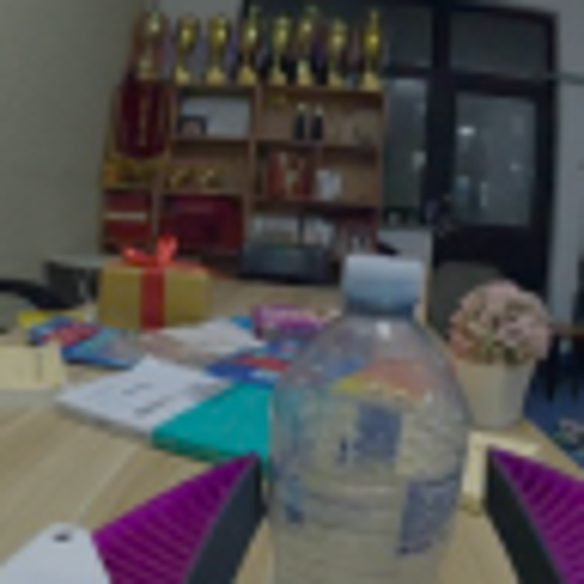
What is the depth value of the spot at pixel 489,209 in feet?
11.9 ft

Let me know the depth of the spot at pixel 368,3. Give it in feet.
11.2 ft

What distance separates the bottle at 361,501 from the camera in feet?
0.5 ft

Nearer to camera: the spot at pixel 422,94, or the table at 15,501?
The table at 15,501

